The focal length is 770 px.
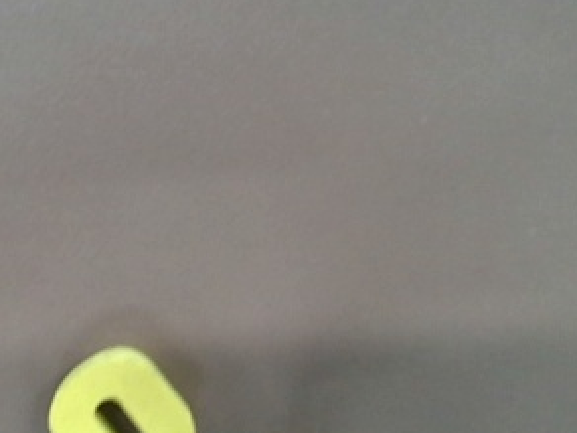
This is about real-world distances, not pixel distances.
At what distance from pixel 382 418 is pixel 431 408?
0.010m

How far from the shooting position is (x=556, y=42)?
0.158 meters

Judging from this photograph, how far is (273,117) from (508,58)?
0.047 metres

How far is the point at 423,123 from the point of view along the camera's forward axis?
0.155 metres

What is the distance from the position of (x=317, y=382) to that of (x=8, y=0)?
3.78 inches

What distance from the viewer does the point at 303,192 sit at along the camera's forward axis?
0.152 m

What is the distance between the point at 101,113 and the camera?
144mm

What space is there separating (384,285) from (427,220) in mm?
15

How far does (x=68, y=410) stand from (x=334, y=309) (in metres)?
0.056

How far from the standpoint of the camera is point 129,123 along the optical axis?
145 millimetres

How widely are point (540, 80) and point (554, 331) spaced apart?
0.050m

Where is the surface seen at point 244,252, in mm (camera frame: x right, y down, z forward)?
(-9, 7, 151)

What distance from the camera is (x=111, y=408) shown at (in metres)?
0.149

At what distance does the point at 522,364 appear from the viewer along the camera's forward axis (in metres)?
0.163

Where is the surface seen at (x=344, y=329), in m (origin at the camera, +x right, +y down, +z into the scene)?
(0.011, 0.022, 0.156)

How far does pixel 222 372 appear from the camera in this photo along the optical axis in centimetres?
15.3

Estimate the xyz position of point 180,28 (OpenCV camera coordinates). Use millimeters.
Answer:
(-21, -36, 145)

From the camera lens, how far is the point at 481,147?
157mm
